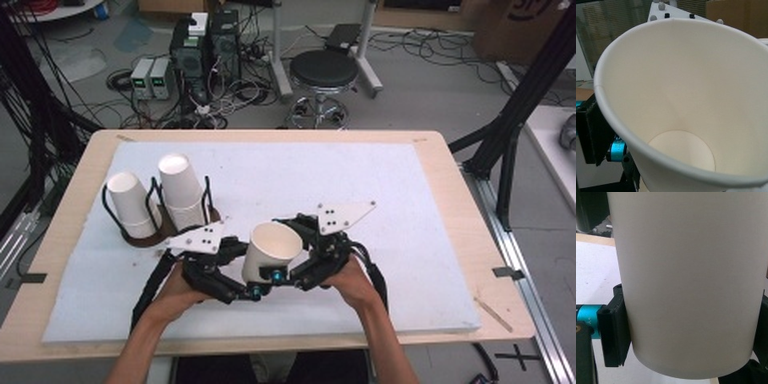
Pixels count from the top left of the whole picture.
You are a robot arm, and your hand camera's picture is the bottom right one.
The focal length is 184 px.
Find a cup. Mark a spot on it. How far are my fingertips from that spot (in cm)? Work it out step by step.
Where the fingertips would meet: at (686, 303), depth: about 11.2 cm
Cup: at (689, 276), depth: about 6.1 cm
Forward = object depth - fingertip depth = 6.1 - 11.2 = -5.1 cm
Right of the fingertips: about -0.4 cm
Down from the fingertips: about -1.2 cm
Distance = sqrt(forward^2 + right^2 + down^2) = sqrt((-5.1)^2 + (-0.4)^2 + (-1.2)^2) = 5.3 cm
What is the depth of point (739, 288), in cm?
6.5
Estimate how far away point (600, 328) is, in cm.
7.7
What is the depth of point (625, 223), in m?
0.062
